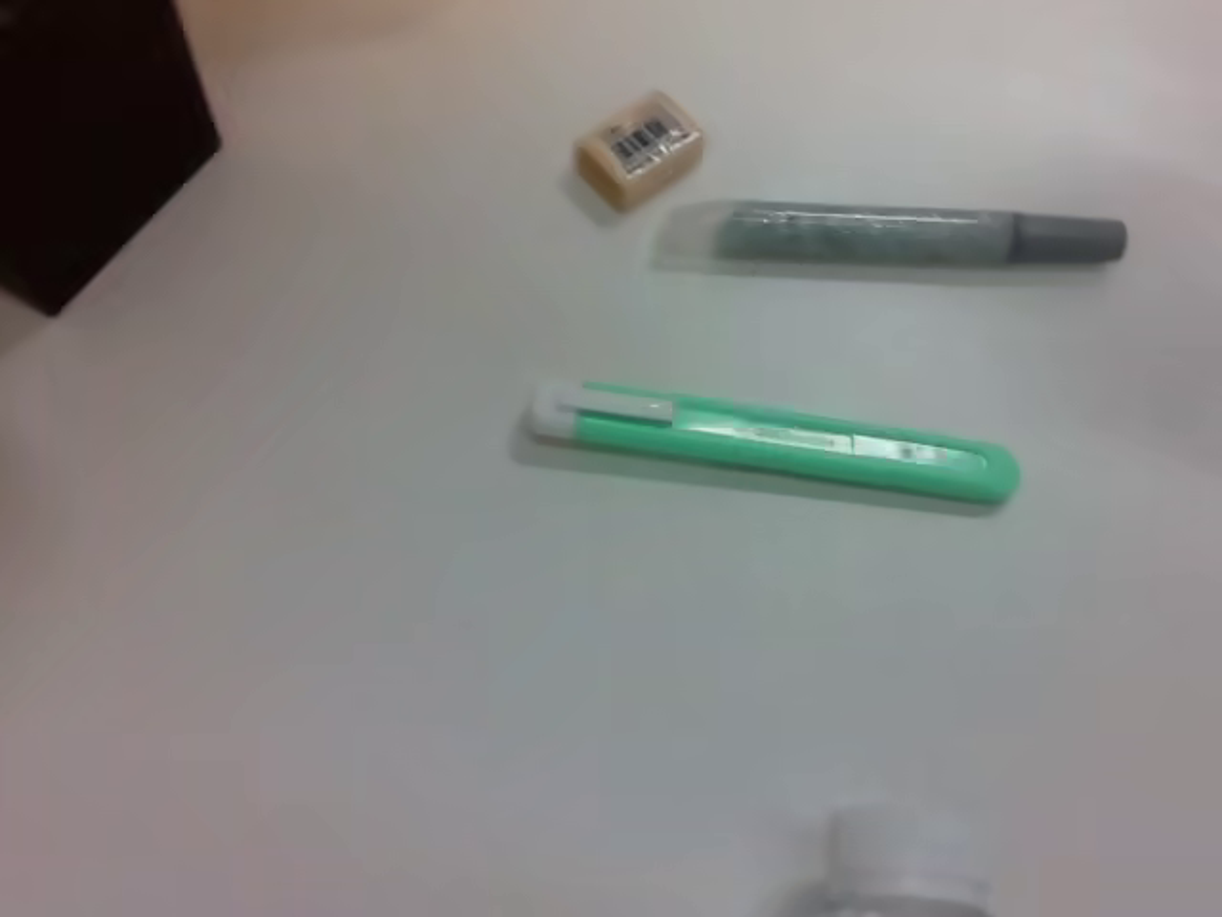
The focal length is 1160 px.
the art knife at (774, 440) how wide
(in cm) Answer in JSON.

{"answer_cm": 1.7}

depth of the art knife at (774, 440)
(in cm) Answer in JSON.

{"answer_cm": 29.5}

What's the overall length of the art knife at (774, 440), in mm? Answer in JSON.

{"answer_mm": 126}

